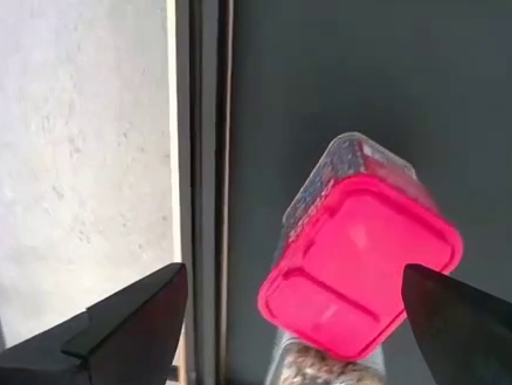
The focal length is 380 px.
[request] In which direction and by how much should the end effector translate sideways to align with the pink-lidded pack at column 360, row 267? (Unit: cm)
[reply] right by 2.0 cm
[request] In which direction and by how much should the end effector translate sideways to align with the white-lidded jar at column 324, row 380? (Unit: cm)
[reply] right by 1.1 cm
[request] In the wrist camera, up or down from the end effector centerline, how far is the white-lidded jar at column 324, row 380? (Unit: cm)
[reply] down by 4.6 cm
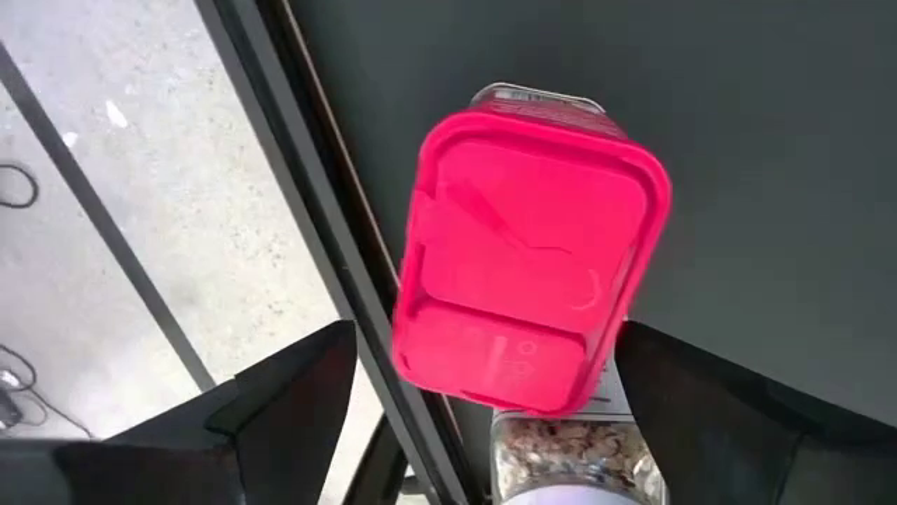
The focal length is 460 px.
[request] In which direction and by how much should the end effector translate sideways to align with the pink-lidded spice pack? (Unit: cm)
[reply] right by 0.4 cm
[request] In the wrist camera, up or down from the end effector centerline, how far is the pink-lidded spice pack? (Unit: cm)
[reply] up by 2.5 cm
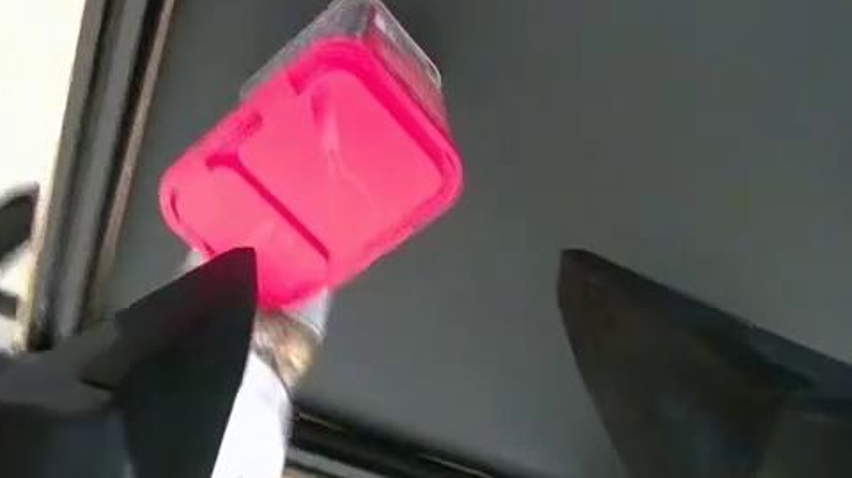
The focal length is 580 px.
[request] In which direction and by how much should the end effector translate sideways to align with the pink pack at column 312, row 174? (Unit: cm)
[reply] left by 2.1 cm
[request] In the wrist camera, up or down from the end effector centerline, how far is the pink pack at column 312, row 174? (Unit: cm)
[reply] up by 1.2 cm
